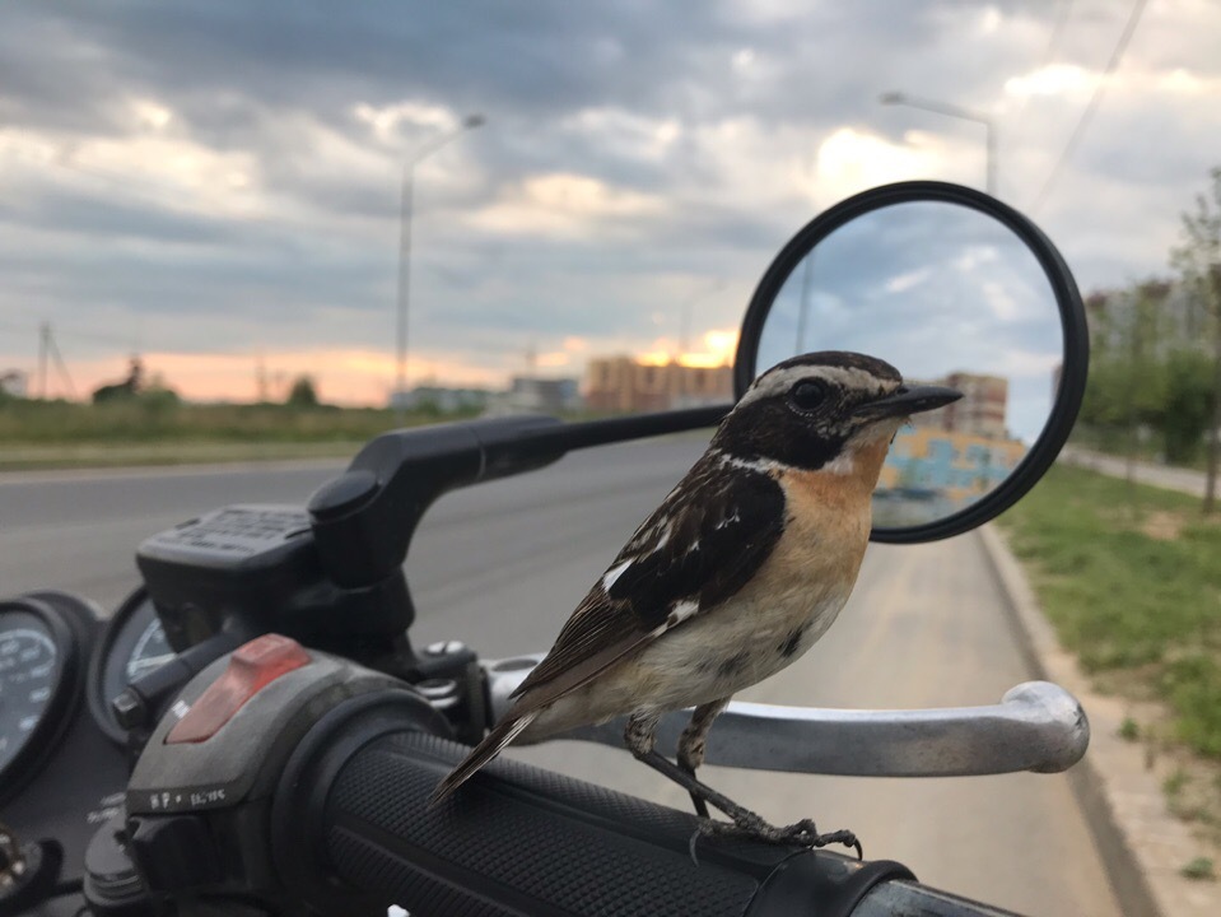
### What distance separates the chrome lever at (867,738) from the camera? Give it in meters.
0.361 m

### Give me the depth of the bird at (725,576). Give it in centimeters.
30.7 cm

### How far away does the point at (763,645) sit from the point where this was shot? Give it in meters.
0.304 m

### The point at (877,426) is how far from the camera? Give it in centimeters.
29.8 cm

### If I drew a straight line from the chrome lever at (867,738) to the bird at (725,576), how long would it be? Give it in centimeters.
7.5 cm

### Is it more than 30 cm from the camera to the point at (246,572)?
yes

